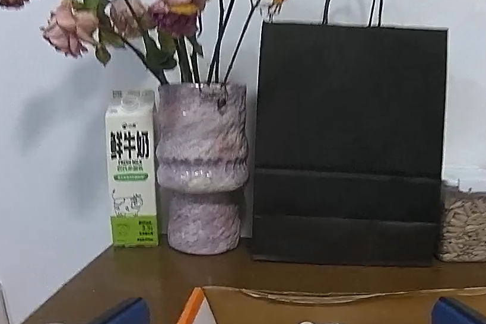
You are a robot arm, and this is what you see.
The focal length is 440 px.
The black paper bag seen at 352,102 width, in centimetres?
Roughly 25.1cm.
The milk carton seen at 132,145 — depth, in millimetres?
Its depth is about 613mm.
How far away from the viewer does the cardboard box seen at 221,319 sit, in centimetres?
It's 36.7cm away.
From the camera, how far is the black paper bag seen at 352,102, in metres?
Somewhere near 0.573m.
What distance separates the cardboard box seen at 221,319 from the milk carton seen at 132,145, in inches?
approx 13.7in
